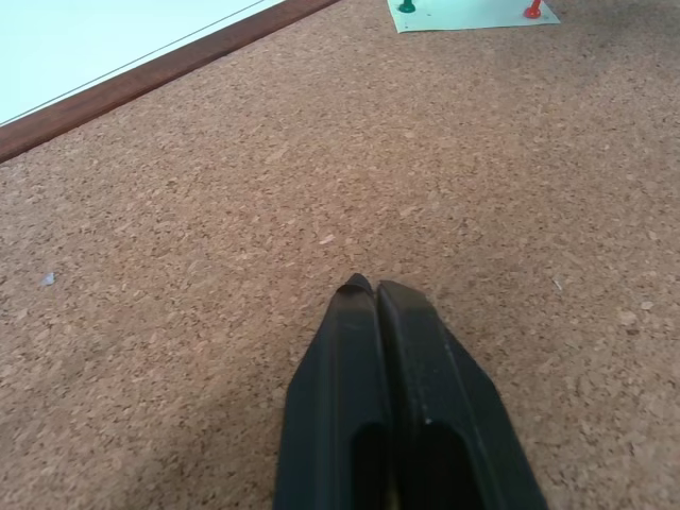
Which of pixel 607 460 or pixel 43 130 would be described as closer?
pixel 607 460

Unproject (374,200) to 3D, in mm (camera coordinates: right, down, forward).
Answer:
(10, -17, 127)

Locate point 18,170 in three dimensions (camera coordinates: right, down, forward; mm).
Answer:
(-110, -30, 142)

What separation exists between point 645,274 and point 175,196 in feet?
0.448

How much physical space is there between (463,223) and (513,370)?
0.144 ft

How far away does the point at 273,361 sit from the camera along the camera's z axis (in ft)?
0.323

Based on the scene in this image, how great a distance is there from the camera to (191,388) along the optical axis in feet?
0.314

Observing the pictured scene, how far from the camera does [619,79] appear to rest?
161 millimetres

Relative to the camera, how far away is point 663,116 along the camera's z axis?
147 mm

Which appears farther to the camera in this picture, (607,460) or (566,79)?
(566,79)

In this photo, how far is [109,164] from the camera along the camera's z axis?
14.2 cm

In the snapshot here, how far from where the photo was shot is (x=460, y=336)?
101 mm

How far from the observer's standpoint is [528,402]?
9.1 cm

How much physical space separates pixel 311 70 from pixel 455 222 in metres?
0.096

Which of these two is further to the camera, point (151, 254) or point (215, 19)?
point (215, 19)

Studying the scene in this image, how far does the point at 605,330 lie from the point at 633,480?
0.033 meters

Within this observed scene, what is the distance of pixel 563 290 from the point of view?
10.7 cm
